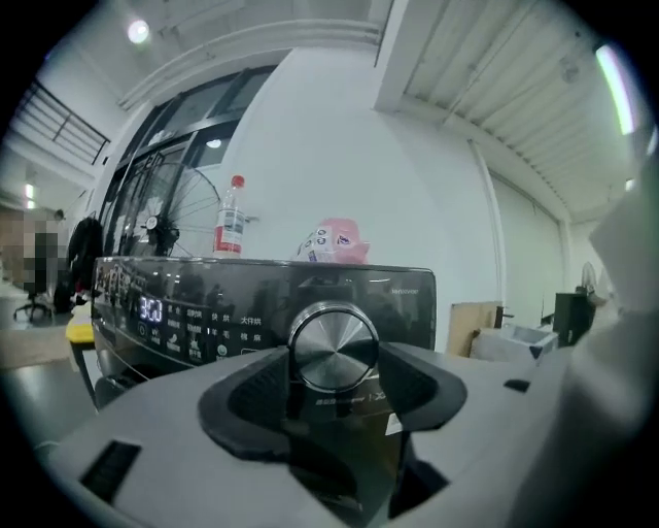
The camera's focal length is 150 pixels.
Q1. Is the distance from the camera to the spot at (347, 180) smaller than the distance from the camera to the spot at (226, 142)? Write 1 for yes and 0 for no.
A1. 1

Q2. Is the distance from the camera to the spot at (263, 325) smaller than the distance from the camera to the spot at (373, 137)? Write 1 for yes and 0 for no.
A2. 1

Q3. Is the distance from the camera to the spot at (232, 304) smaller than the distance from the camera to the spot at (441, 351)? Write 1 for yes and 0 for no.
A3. 1

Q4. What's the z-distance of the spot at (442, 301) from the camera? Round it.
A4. Approximately 89cm.

